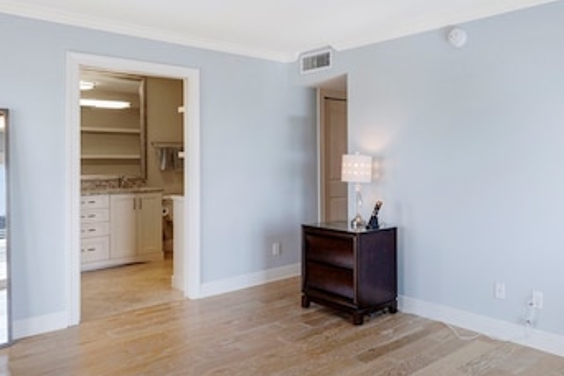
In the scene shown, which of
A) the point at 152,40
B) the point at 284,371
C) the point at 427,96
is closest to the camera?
the point at 284,371

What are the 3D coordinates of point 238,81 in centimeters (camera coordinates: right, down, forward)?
(-40, -108, 486)

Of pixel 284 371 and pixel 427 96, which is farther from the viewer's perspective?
pixel 427 96

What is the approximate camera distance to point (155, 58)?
4.38 m

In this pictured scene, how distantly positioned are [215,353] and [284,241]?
80.1 inches

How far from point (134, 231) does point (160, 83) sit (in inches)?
87.2

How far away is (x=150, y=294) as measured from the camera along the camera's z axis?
4971 mm

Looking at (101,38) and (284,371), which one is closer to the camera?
(284,371)

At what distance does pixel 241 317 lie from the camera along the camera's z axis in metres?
4.09

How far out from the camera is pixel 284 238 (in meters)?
5.29

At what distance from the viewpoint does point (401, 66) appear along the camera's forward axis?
3.88 meters

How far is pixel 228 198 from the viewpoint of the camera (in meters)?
4.87

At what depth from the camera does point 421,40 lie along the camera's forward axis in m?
3.69

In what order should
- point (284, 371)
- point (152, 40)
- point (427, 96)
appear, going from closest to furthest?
point (284, 371) → point (427, 96) → point (152, 40)

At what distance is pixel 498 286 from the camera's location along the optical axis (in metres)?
3.25

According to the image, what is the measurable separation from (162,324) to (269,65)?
2.67 meters

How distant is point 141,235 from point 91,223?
61cm

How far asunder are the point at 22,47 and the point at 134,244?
10.2 ft

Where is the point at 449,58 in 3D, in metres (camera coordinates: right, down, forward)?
(1.31, -1.01, 3.47)

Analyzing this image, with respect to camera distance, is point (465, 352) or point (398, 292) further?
point (398, 292)

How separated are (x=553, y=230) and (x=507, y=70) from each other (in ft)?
3.79

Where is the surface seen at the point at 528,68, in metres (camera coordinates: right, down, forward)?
(1.69, -0.82, 2.96)

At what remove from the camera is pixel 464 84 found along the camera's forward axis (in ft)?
11.1
